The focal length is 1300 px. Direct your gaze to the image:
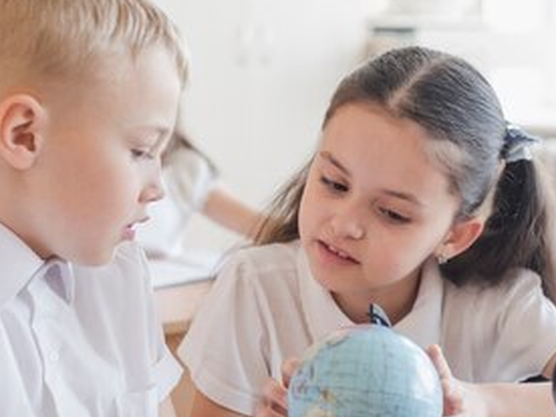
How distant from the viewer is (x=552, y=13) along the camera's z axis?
6.58 metres

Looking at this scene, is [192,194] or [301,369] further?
[192,194]

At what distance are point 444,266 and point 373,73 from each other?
0.94 feet

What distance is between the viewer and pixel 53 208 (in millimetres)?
1171

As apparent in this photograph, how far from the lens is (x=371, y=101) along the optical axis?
1.45 meters

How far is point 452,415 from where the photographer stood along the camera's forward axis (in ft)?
3.87

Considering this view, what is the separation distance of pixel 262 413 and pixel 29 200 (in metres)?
0.31

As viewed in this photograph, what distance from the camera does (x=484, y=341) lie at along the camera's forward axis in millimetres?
1598

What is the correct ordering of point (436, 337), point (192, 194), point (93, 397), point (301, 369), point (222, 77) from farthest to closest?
point (222, 77)
point (192, 194)
point (436, 337)
point (93, 397)
point (301, 369)

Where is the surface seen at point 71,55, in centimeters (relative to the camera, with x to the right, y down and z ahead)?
(-18, -13, 114)

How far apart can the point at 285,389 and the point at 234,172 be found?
13.0 ft

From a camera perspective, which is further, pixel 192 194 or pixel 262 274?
pixel 192 194

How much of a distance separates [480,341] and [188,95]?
3.48 meters

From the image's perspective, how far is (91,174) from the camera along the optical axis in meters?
1.15

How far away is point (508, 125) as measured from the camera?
156 cm

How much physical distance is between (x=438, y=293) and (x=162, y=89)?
544 millimetres

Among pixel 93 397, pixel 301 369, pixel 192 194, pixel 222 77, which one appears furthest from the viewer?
pixel 222 77

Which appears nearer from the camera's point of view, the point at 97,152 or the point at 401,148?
the point at 97,152

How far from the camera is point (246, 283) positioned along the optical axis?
1612 mm

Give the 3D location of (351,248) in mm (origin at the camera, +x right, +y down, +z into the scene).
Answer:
(81, 44, 1417)

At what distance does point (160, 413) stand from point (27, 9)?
53 cm

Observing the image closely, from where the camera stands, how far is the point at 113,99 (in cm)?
115

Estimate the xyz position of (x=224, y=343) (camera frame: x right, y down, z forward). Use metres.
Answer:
(-0.06, 0.16, 1.58)
